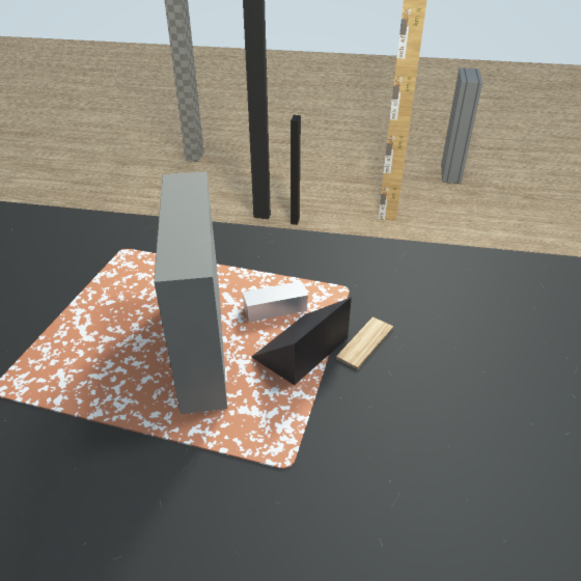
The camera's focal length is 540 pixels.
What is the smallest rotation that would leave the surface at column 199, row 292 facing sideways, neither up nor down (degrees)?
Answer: 0°
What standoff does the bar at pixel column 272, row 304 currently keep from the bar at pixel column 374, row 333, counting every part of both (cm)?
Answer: 6.6cm
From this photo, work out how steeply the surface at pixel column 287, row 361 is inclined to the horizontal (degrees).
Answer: 90°
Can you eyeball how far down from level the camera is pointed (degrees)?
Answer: 39°
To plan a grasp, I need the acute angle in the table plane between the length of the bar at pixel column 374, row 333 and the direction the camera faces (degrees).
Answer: 36°
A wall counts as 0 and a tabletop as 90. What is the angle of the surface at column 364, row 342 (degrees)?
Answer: 90°
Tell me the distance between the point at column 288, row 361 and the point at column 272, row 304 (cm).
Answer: 9.8cm
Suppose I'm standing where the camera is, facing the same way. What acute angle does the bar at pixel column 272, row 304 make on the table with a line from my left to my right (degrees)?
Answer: 16°
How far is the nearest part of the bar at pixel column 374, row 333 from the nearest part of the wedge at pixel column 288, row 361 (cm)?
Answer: 0.6cm
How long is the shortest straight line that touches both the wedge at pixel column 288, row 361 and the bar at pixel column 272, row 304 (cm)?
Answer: 0.5cm
